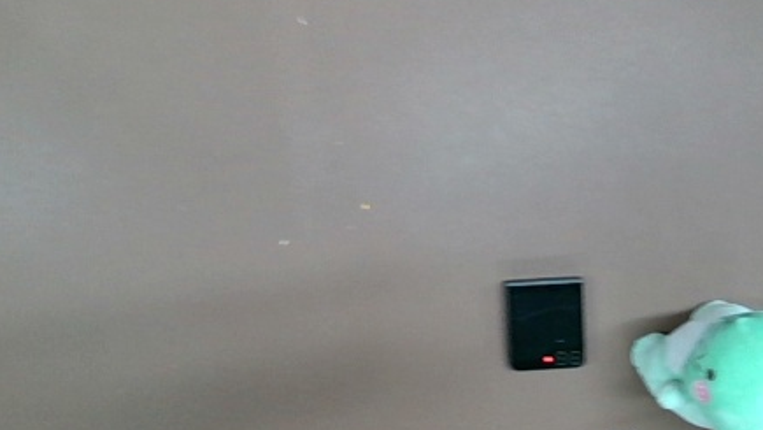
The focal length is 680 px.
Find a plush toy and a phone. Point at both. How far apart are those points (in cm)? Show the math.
Plush toy: pixel (741, 372), depth: about 46.8 cm
Phone: pixel (542, 304), depth: about 62.7 cm
Gap in the image plane: about 11.9 cm
Depth gap = 62.7 - 46.8 = 15.9 cm
Total distance = sqrt(gap in the image plane^2 + depth gap^2) = sqrt(11.9^2 + 15.9^2) = 19.9 cm
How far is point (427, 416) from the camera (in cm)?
63.2
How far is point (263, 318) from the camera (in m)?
0.62
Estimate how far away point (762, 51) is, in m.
0.62
